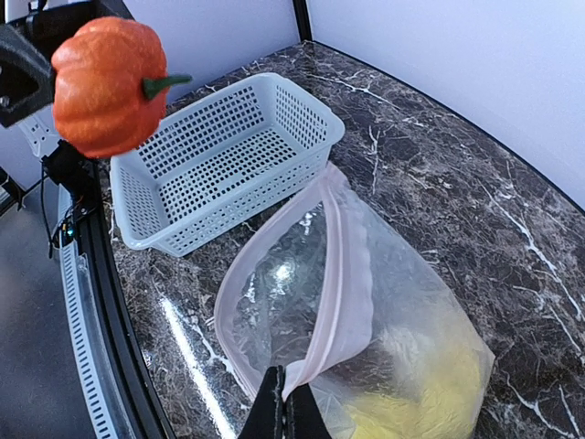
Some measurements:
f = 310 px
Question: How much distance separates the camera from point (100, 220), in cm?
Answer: ~56.3 cm

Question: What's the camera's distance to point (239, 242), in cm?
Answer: ~47.0 cm

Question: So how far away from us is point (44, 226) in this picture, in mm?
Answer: ~596 mm

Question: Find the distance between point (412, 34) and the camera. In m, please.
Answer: ~0.553 m

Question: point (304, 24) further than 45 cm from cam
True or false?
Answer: true

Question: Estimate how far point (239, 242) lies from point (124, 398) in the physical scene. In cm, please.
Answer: ~29.1 cm

